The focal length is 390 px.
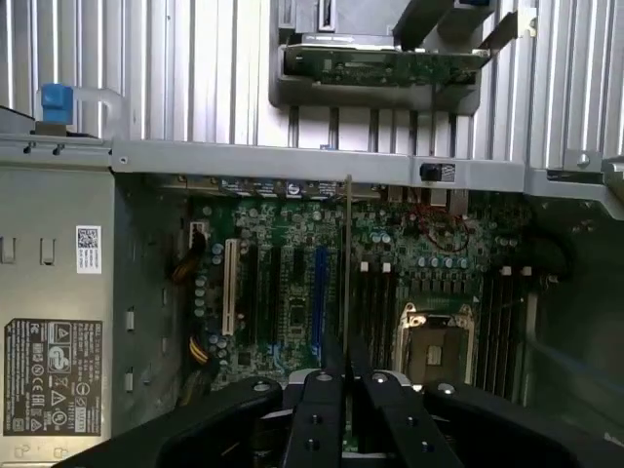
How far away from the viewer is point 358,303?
0.363 meters

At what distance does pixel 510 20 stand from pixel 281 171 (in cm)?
20.0

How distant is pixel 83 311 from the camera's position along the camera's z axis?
0.205 metres

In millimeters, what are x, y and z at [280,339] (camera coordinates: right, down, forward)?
(-29, 96, 362)

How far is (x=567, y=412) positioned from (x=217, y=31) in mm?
464

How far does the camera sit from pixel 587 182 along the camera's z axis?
235mm

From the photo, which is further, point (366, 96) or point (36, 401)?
point (366, 96)

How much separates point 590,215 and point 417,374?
204 mm

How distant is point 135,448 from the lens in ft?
0.245

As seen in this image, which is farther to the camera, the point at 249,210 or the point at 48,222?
the point at 249,210

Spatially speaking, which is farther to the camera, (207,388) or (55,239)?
(207,388)

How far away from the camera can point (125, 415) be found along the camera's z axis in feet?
0.758

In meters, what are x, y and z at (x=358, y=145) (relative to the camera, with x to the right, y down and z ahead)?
(0.046, -0.091, 0.378)

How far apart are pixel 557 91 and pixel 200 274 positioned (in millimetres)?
401

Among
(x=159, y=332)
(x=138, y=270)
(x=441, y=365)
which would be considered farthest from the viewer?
(x=441, y=365)

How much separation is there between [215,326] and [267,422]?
27.1 cm

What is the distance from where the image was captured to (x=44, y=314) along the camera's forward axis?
20.3 cm

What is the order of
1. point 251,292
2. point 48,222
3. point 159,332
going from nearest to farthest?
point 48,222 → point 159,332 → point 251,292

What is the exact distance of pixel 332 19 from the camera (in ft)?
1.125

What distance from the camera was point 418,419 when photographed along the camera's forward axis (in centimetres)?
8.4

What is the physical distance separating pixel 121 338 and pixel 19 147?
0.115 metres

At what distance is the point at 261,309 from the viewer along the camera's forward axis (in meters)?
0.359

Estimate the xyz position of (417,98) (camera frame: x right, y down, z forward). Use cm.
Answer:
(10.5, -13.7, 37.5)
